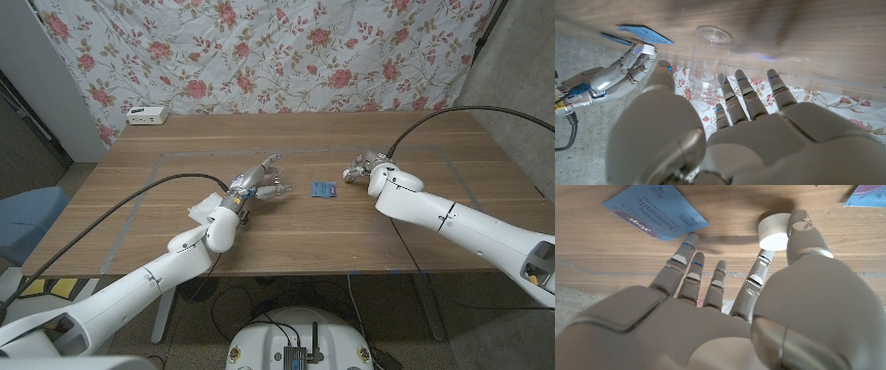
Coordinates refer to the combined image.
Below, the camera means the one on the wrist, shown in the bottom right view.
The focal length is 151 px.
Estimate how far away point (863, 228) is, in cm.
15.1
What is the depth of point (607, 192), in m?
0.126
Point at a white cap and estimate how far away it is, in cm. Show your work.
Location: (772, 232)
Edges: (774, 214), (774, 250)
Size in pixels = 250 - 214 = 36 px
Actual size: about 3.2 cm
Depth = focal length * actual size / size in pixels = 151 * 3.2 / 36 = 13.4 cm
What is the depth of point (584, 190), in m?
0.124
